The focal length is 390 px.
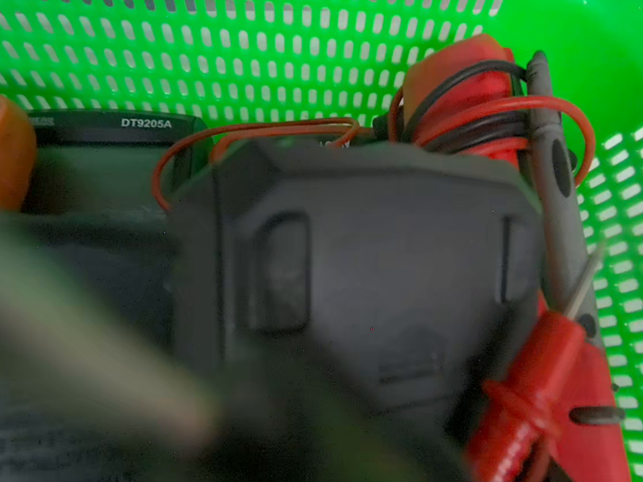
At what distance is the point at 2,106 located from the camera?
0.488 ft

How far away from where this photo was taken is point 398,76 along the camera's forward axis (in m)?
0.177

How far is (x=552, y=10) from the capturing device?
144 mm

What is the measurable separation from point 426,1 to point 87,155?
150mm

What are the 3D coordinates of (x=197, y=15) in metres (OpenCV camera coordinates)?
(-0.047, -0.082, 0.158)

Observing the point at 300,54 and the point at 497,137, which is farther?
the point at 300,54

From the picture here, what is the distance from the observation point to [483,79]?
12.4 centimetres

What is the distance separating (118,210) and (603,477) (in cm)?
18.0

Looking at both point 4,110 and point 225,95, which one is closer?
point 4,110

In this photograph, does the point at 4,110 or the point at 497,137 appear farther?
the point at 4,110

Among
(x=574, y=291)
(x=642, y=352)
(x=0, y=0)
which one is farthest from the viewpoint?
(x=0, y=0)

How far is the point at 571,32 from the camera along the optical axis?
5.71 inches

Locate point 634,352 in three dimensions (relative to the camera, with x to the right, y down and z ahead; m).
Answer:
(0.119, 0.040, 0.133)

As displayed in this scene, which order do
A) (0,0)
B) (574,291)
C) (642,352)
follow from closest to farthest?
(574,291), (642,352), (0,0)

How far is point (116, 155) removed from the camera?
0.174 m

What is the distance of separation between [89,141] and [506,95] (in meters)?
0.165

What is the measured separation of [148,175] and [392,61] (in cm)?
11.4

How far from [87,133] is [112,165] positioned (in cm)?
1.7

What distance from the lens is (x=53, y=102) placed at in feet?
0.625

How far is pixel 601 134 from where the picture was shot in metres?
0.149

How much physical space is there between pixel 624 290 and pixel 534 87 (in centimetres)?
8.4

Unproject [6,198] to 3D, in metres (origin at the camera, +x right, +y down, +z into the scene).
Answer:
(-0.105, -0.013, 0.146)

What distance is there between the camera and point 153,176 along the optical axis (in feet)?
0.559
